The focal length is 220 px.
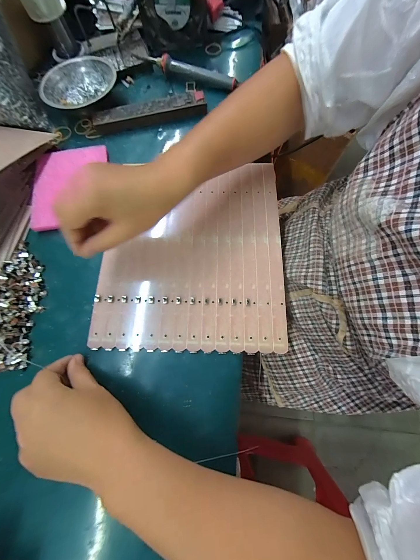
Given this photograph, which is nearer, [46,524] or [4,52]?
[46,524]

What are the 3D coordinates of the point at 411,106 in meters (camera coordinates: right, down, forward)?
(0.184, -0.159, 0.202)

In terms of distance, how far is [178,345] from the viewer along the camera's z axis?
265mm

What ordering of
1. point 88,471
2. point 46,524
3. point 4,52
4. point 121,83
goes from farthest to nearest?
point 121,83 → point 4,52 → point 46,524 → point 88,471

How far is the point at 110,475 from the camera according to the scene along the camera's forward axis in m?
0.175

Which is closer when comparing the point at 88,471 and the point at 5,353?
the point at 88,471

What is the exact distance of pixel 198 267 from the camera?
29.2 centimetres

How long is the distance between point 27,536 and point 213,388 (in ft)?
0.760

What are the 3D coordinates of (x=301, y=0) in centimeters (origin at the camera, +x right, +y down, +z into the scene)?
(46.6, -141.5, 112.1)

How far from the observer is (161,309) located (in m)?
0.276

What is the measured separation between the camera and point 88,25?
18.42 inches

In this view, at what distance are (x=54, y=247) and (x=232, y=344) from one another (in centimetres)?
28.4

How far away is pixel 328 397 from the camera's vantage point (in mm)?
322

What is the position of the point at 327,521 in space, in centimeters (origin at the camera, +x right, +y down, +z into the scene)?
(9.7, 19.8, 17.9)

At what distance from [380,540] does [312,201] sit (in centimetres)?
35.0

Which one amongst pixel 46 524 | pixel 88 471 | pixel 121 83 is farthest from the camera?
pixel 121 83

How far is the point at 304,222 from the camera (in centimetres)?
33.6

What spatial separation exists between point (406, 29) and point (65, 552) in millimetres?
557

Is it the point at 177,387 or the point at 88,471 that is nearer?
the point at 88,471

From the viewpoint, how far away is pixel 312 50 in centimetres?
22.0

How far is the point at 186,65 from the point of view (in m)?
0.390

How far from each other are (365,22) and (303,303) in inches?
10.80
